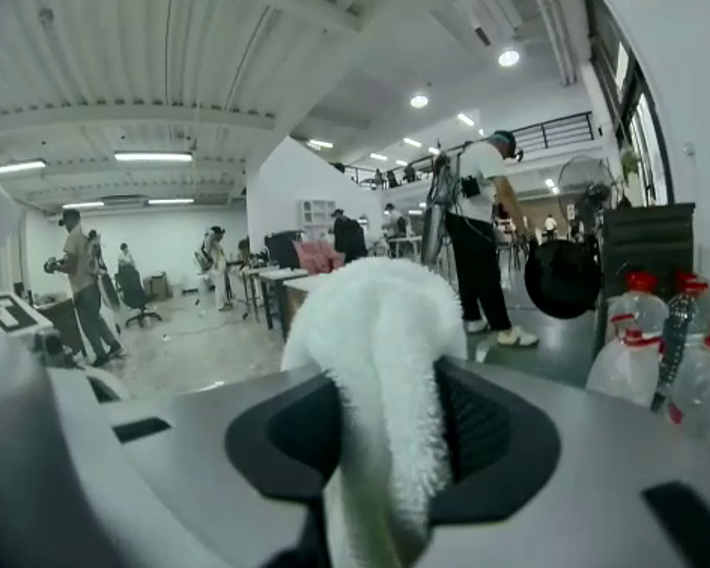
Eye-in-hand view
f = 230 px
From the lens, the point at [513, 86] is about 3.52 meters away.
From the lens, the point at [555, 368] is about 0.96 meters away.
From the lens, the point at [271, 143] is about 2.97 meters away.
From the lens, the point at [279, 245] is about 3.85 meters away.
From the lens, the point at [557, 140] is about 3.49 meters away.
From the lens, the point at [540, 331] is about 1.37 meters away.
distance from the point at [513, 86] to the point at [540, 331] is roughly 6.30 meters
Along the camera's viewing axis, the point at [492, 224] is 1.34 meters out.
